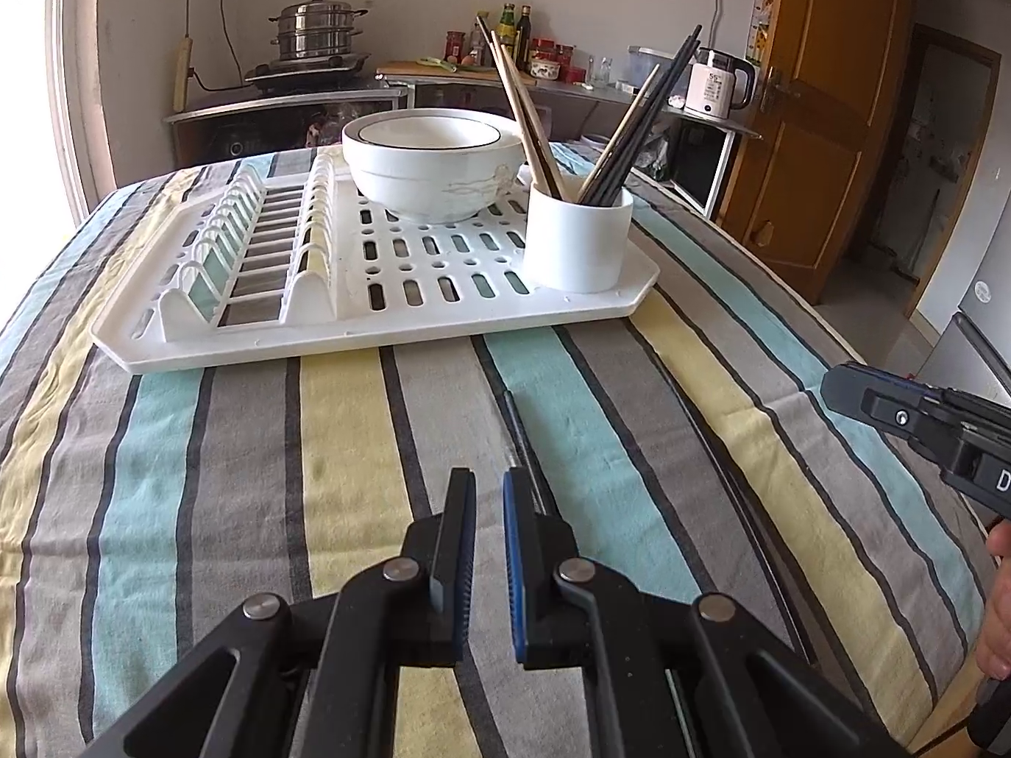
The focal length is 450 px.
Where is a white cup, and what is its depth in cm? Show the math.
Pixel: (574, 243)
Endpoints: (525, 234), (625, 243)
Size in the image = √((625 - 525)² + (243 - 234)²) = 100 px
Physical size ≈ 6.4 cm
Depth = focal length · physical size / size in the image = 450 · 6.4 / 100 = 28.8 cm
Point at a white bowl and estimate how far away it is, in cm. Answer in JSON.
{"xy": [435, 167], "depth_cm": 29.0}
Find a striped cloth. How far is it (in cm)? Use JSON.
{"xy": [124, 542], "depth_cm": 13.5}
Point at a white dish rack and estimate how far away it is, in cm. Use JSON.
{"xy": [255, 270], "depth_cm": 28.4}
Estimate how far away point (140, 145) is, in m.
0.831
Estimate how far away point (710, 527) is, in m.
0.179
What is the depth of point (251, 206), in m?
0.360
